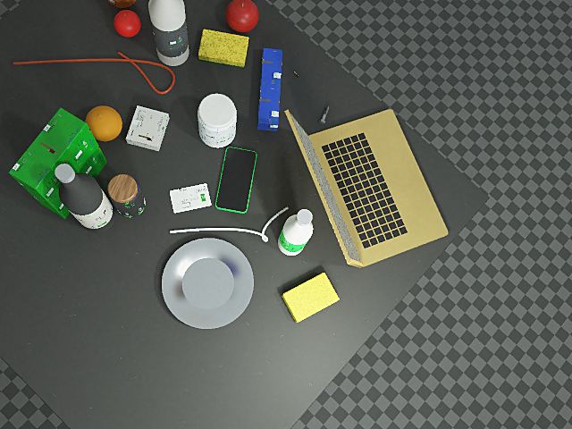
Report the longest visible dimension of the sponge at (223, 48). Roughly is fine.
approximately 0.1 meters
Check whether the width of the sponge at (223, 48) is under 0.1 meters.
yes
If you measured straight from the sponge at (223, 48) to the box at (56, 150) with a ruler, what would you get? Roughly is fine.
approximately 0.5 meters
